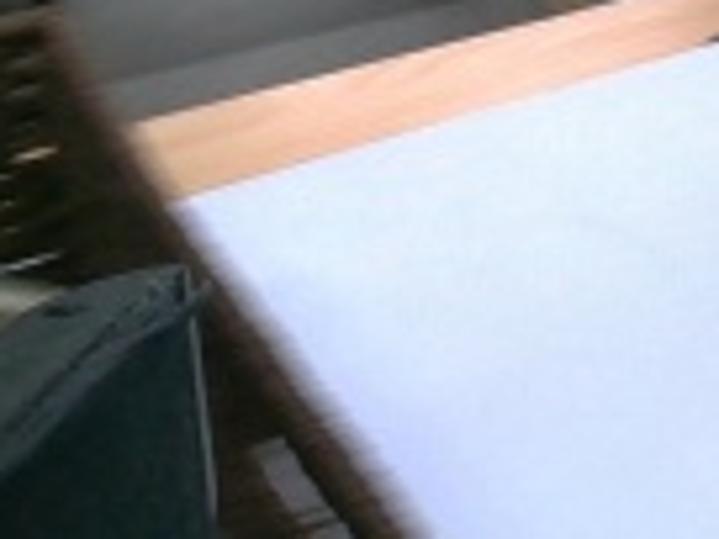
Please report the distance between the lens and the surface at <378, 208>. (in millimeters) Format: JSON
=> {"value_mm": 477}
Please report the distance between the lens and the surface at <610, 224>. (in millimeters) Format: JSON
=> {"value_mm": 462}
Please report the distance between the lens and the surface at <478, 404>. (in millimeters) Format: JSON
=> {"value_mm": 387}
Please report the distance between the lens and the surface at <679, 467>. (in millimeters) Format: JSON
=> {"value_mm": 359}
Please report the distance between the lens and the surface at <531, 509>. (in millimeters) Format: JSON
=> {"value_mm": 351}
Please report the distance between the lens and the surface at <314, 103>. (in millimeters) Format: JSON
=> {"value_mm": 575}
